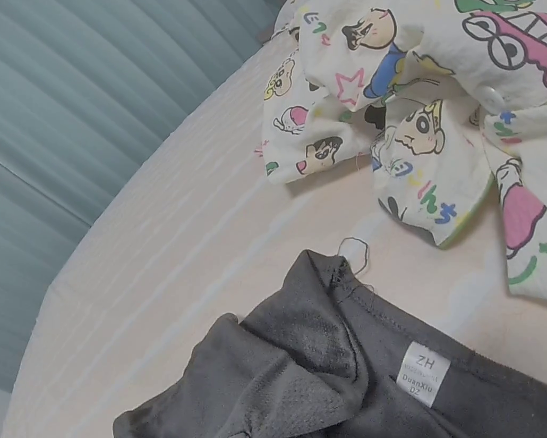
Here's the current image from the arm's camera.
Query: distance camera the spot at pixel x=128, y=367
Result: 9.0 in
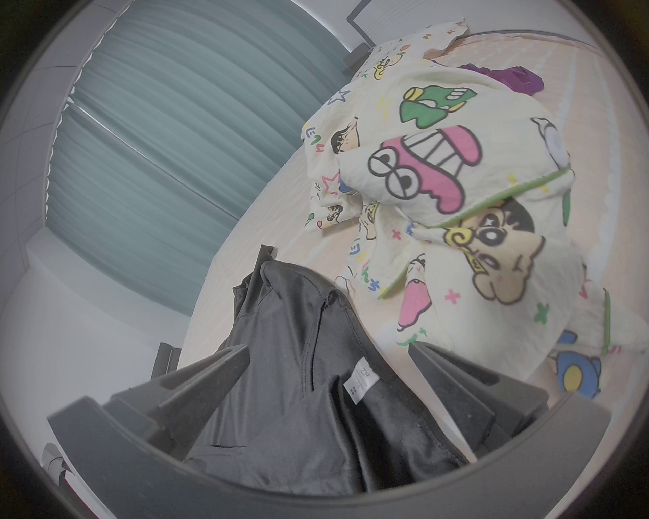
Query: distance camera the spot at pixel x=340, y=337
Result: 5.7 in
